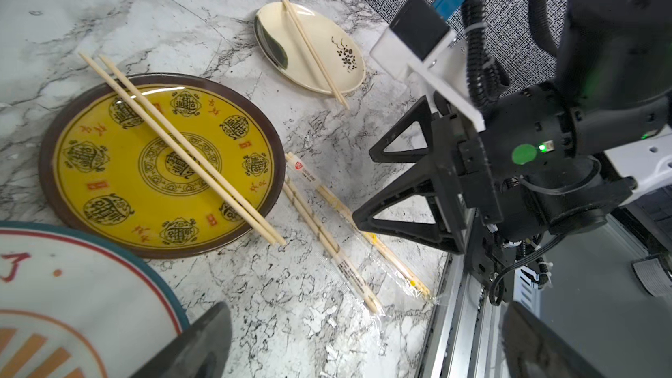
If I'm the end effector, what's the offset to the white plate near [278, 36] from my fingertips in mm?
Left 104 millimetres; up 64 millimetres; forward 307 millimetres
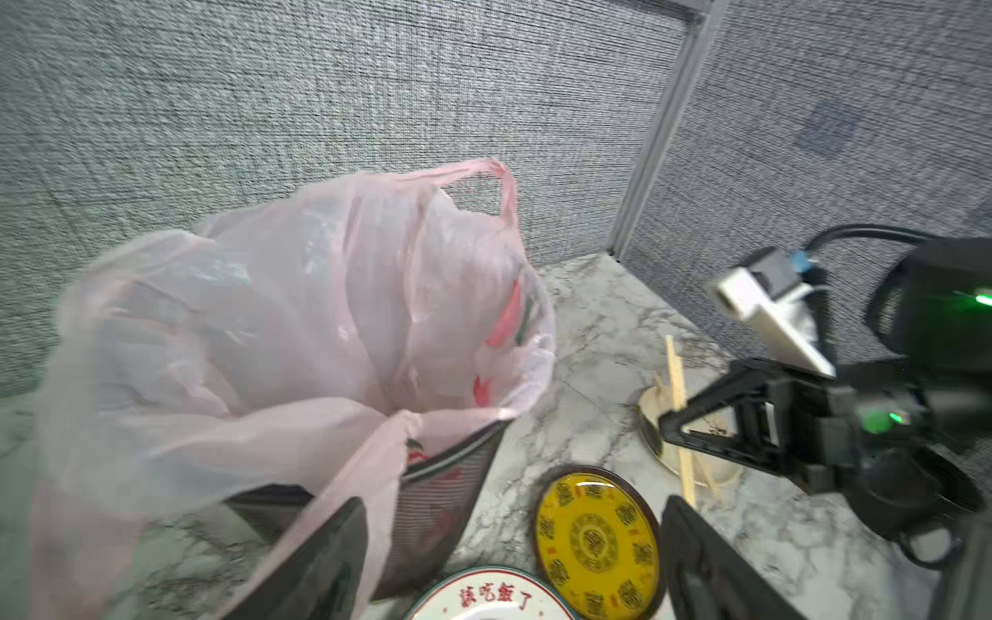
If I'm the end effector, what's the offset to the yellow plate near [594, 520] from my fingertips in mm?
Right 97 millimetres; down 278 millimetres; forward 188 millimetres
